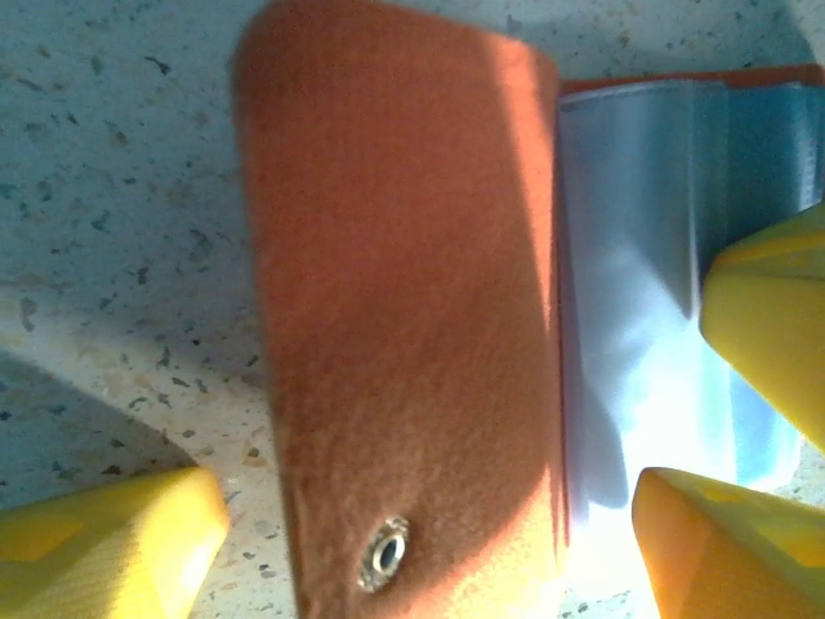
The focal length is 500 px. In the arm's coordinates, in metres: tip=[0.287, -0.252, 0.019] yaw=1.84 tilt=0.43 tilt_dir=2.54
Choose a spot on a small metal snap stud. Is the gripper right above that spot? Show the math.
Small metal snap stud: pixel (382, 557)
Going straight down, the gripper lands at: (419, 493)
Offset right in the image ≈ -0.008 m
Offset up in the image ≈ -0.010 m
Image right, in the arm's axes = (cos(yaw), sin(yaw)) = (cos(1.84), sin(1.84)) = (-0.266, 0.964)
Image up, in the arm's axes = (-sin(yaw), cos(yaw)) = (-0.964, -0.266)
Move = offset right · image right + offset up · image up = -0.008 · (-0.266, 0.964) + (-0.010) · (-0.964, -0.266) = (0.012, -0.005) m
New position = tip + move = (0.287, -0.252) + (0.012, -0.005) = (0.299, -0.257) m
Length of the move = √(0.012² + (-0.005)²) = 0.013 m
Lined up (within 0.02 m)? 0.013 < 0.02, so yes
